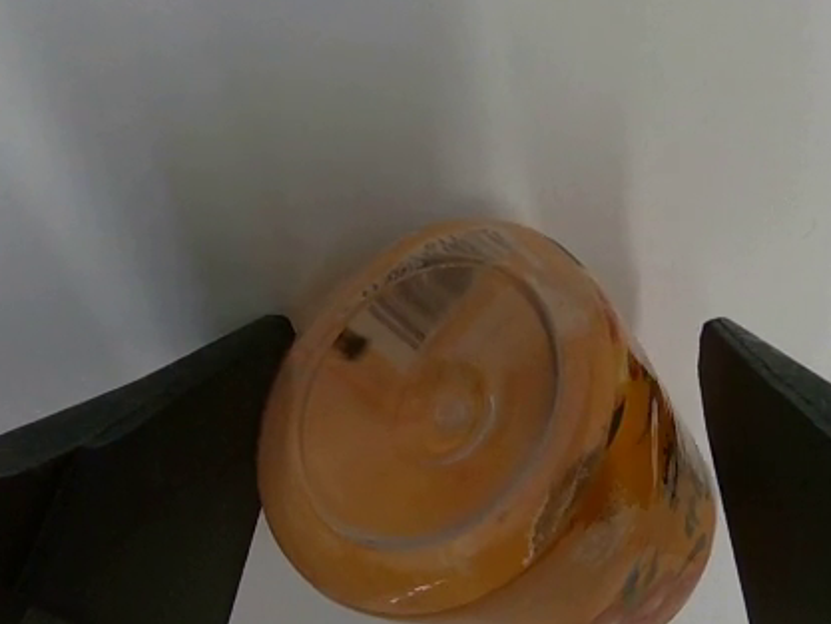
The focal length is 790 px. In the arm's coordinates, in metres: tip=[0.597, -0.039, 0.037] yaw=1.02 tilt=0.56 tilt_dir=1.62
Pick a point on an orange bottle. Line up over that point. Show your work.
Orange bottle: pixel (485, 437)
Spot straight below the gripper: (491, 332)
Offset right in the picture ≈ -0.016 m
Offset up in the picture ≈ 0.010 m (measured in the arm's xy plane; from this camera angle, the point appears below the landing spot)
Picture right, in the arm's axes = (cos(yaw), sin(yaw)) = (cos(1.02), sin(1.02)) = (0.523, 0.852)
Picture up, in the arm's axes = (-sin(yaw), cos(yaw)) = (-0.852, 0.523)
Move = offset right × picture right + offset up × picture up = -0.016 × (0.523, 0.852) + 0.010 × (-0.852, 0.523) = (-0.017, -0.008) m
Goal = tip + move = (0.597, -0.039) + (-0.017, -0.008) = (0.580, -0.047) m
Length of the move = √((-0.017)² + (-0.008)²) = 0.019 m
Lined up before the move (within 0.02 m)? 0.019 < 0.02, so yes
